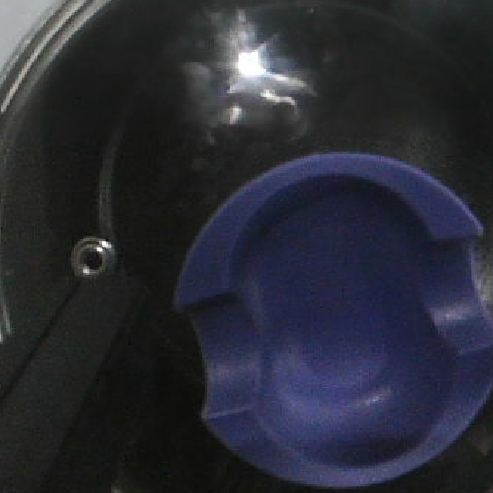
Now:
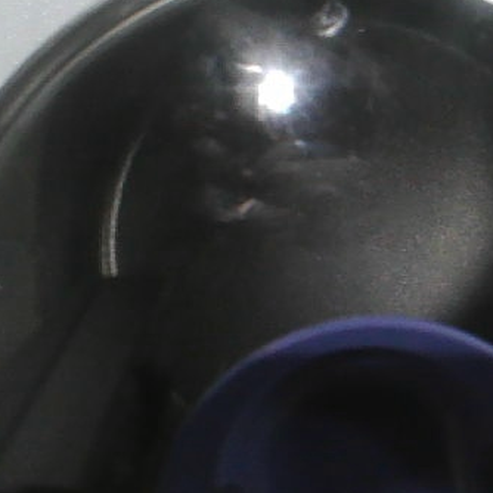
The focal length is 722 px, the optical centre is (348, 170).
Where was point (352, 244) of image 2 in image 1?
hidden
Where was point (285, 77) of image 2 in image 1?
[252, 56]
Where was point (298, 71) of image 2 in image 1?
[262, 50]
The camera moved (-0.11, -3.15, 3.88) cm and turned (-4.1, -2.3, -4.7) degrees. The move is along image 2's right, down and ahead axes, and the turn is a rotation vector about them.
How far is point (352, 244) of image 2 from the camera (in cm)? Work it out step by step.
Same point in image 1: hidden, so can't triangulate
Estimated depth ≈ 20.3 cm
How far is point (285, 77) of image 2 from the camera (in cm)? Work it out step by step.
Same point in image 1: (252, 56)
Lens distortion: small
With the camera's turn undone = (252, 56) rotated by (4.1, 2.3, 4.7) degrees = (292, -3)
Shift in y = -3 - 77 = -80 px
Pixels from centre = -3 - 170 = -173 px
Depth = (focal length × move down - pixels from centre × move ahead) / shift = (722 × (-3.15) - (-173) × 3.88) / (-80) = (-2274.3 - (-671.24)) / (-80) = -1603.06 / (-80) = 20.0 cm
